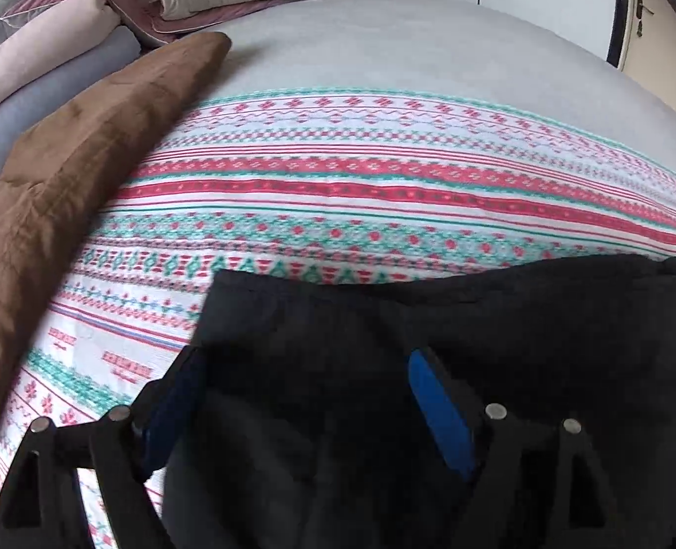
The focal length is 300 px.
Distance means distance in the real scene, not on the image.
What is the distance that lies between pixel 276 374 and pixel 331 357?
23mm

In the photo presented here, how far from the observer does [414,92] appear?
0.803 ft

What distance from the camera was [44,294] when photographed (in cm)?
13.9

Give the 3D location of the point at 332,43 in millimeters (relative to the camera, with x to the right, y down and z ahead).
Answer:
(2, -335, 351)

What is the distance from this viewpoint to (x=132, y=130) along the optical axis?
204 millimetres

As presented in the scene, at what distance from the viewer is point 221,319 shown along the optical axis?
0.406 ft

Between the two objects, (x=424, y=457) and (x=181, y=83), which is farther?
(x=181, y=83)

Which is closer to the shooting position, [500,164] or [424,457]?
[424,457]

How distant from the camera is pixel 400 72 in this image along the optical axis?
0.274 meters

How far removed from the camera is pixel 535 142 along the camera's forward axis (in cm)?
19.6

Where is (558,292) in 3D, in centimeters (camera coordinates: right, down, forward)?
(10.8, 0.9, 12.0)

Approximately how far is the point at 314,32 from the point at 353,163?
1.342 feet

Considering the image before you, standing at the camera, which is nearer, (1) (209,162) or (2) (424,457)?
(2) (424,457)

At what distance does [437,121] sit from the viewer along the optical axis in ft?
0.692

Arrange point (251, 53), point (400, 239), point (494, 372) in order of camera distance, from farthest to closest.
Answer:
1. point (251, 53)
2. point (400, 239)
3. point (494, 372)

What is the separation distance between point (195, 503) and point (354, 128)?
0.804 feet

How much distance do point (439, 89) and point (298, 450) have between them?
31.0 centimetres

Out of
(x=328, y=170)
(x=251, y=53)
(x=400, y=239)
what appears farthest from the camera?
(x=251, y=53)

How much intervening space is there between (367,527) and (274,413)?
5.8cm

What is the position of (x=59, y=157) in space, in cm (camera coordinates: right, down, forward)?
(-25.6, -11.2, 17.9)

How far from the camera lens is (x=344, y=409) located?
105 mm

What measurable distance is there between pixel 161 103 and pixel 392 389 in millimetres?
311

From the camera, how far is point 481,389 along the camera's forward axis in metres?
0.106
